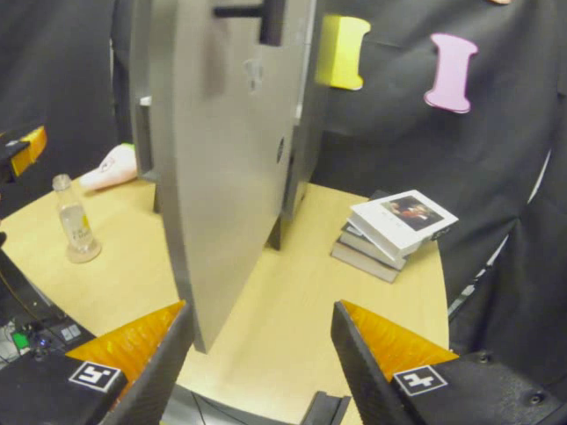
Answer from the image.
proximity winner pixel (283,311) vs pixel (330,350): pixel (330,350)
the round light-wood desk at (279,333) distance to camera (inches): 18
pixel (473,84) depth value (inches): 25
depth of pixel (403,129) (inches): 31
